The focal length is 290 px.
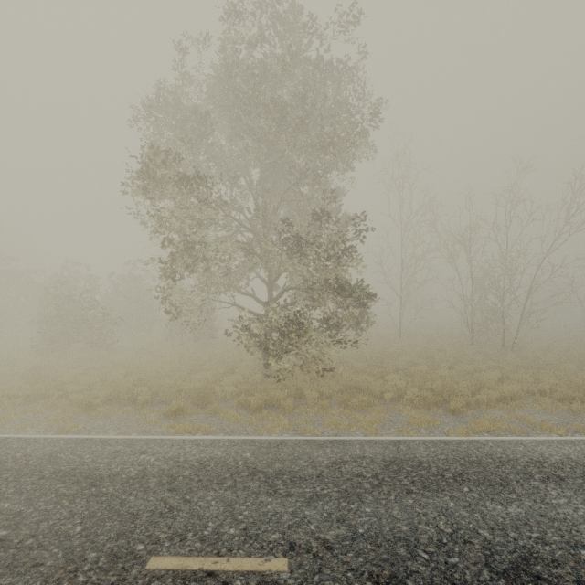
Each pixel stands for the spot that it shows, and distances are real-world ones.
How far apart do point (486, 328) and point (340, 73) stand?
693 inches

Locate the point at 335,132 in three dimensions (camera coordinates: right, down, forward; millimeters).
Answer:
(1650, -6190, 11352)

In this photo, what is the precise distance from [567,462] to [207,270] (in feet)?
36.2

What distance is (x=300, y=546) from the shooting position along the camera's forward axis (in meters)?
3.94

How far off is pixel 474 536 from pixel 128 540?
15.8ft

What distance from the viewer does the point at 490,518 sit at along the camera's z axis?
442cm

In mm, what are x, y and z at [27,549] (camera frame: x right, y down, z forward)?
(-3537, 3440, 3910)

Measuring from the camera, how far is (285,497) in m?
4.92

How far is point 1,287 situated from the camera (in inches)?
1000

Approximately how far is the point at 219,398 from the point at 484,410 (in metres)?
8.85

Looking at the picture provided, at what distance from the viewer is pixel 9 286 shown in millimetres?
26453

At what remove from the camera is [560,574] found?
11.5 ft

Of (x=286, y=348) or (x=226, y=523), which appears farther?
(x=286, y=348)

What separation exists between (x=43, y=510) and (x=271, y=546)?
3740mm

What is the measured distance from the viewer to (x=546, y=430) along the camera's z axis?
7.77 m

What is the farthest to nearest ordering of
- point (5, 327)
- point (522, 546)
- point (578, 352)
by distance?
point (5, 327), point (578, 352), point (522, 546)

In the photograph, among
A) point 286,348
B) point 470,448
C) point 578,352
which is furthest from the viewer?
point 578,352

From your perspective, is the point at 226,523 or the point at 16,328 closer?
the point at 226,523

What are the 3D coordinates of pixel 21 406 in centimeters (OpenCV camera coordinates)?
(-928, 390, 1002)

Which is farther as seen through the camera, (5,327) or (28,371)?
(5,327)

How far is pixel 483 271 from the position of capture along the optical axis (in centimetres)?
1977

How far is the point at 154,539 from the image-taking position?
4.06m

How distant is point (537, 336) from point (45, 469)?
1206 inches
